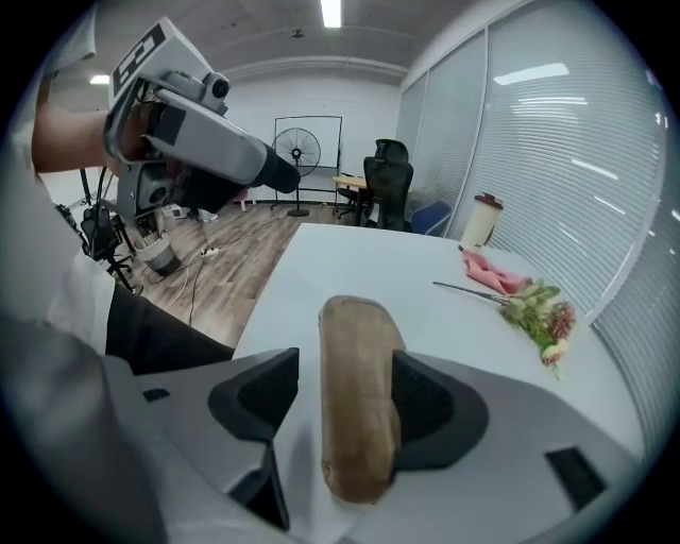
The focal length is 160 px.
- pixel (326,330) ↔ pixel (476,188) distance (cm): 131.0
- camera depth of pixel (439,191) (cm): 126.9
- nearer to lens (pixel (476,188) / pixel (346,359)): pixel (346,359)
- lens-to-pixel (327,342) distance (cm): 12.2
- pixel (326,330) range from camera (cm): 13.1
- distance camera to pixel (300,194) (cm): 294.7
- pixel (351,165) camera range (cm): 269.3
